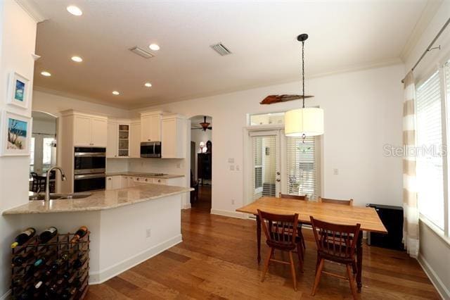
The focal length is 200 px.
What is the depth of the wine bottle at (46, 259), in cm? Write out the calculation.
Endpoints: (33, 264), (56, 251)
True size ≈ 24.6 cm
Size in the image = √((56 − 33)² + (264 − 251)²) = 26 px
Depth = focal length × true size ÷ size in the image = 200 × 24.6 ÷ 26 = 189.2 cm
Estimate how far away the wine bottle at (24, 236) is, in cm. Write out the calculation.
Endpoints: (11, 247), (34, 228)
True size ≈ 27.6 cm
Size in the image = √((34 − 11)² + (247 − 228)²) = 30 px
Depth = focal length × true size ÷ size in the image = 200 × 27.6 ÷ 30 = 184.0 cm
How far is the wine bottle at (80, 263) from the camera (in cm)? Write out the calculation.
Endpoints: (73, 267), (85, 257)
True size ≈ 16.1 cm
Size in the image = √((85 − 73)² + (267 − 257)²) = 16 px
Depth = focal length × true size ÷ size in the image = 200 × 16.1 ÷ 16 = 201.3 cm
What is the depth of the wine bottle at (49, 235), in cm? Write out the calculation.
Endpoints: (39, 240), (56, 228)
True size ≈ 20.1 cm
Size in the image = √((56 − 39)² + (240 − 228)²) = 21 px
Depth = focal length × true size ÷ size in the image = 200 × 20.1 ÷ 21 = 191.4 cm
